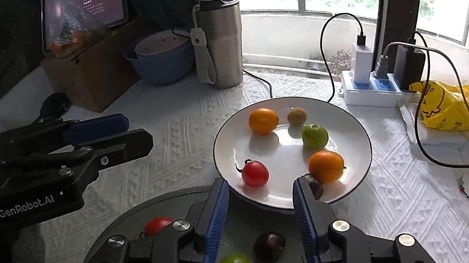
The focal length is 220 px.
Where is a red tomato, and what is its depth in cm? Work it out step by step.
Pixel: (255, 173)
Opposite edges: (242, 168), (268, 181)
Size in pixels = sqrt((268 - 242)^2 + (181 - 168)^2) = 29 px
True size: about 2.9 cm
Distance = focal length * true size / size in pixels = 220 * 2.9 / 29 = 22.0 cm
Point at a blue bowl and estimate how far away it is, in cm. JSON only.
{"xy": [162, 62], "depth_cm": 37.6}
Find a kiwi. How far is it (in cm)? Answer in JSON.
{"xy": [297, 117], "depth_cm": 29.1}
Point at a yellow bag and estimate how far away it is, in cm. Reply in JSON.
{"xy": [448, 106], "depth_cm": 21.3}
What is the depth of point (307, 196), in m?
0.100
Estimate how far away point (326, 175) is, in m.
0.209
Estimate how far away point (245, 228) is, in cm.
20.0
